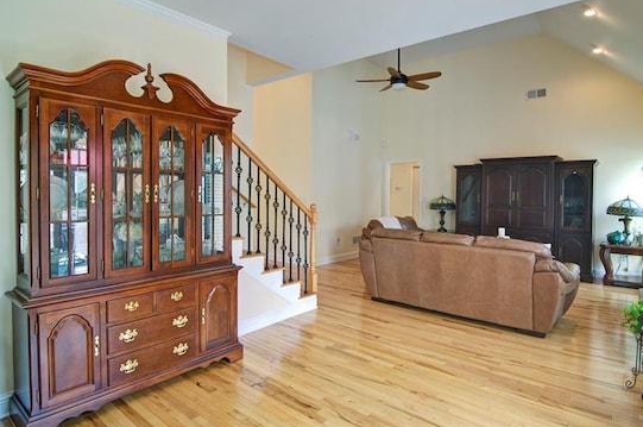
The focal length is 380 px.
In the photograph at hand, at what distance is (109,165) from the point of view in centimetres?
259

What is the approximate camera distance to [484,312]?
404 centimetres

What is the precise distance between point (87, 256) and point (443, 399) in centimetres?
255

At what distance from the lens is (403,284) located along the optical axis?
15.2 ft

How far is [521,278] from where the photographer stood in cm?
373

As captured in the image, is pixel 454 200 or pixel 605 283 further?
pixel 454 200

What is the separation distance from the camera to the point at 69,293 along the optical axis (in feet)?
7.99

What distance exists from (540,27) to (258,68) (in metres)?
5.16

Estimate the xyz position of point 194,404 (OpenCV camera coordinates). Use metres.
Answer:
(-0.85, 1.28, 2.67)

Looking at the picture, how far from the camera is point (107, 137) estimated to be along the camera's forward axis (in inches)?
101

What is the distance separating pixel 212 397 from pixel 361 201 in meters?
6.19

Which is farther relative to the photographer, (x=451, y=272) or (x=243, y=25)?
(x=451, y=272)

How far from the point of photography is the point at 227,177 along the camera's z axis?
325 centimetres

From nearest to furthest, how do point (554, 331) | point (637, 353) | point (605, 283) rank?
point (637, 353) → point (554, 331) → point (605, 283)

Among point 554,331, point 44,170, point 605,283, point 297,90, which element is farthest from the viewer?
point 297,90

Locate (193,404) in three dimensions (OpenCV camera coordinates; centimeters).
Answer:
(-85, 128, 267)

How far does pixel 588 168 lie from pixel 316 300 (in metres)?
4.79

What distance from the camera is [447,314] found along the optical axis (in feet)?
14.6

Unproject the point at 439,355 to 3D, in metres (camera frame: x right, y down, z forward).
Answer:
(1.05, 1.25, 3.39)

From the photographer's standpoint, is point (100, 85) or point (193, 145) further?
point (193, 145)

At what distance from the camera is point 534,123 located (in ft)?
22.3

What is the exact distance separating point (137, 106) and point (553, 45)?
276 inches

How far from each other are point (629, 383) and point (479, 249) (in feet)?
5.27
